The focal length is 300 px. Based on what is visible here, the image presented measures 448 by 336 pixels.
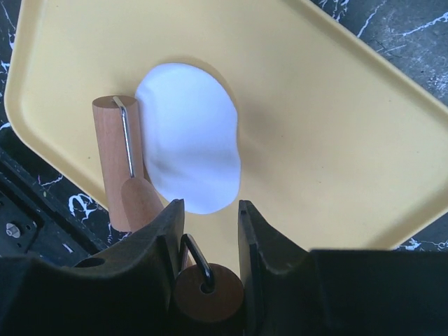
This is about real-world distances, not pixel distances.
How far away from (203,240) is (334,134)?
0.139 m

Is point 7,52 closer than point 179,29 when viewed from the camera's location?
No

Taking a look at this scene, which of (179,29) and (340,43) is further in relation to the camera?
(179,29)

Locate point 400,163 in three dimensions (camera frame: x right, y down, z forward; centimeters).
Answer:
(10.9, -0.3, 18.4)

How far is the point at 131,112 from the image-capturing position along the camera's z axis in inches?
8.18

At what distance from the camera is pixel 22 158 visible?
1.008 ft

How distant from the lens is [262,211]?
0.755ft

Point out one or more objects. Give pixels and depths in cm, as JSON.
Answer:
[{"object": "yellow tray", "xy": [350, 105], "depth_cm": 18.2}, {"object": "dough", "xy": [190, 136], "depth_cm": 22.4}, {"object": "wooden rolling pin", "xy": [116, 154], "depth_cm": 21.0}]

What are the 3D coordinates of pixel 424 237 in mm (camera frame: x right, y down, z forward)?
(134, 47, 199)

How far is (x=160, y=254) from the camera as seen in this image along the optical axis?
99mm

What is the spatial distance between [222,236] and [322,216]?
0.275ft

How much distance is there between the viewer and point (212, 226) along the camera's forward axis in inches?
9.91

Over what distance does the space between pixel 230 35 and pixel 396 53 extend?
0.096m

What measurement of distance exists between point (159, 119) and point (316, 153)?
0.115m

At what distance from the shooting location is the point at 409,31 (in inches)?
6.30

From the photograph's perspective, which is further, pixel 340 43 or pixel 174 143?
pixel 174 143

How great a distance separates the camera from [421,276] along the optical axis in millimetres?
32

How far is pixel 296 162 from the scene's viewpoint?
20.7cm
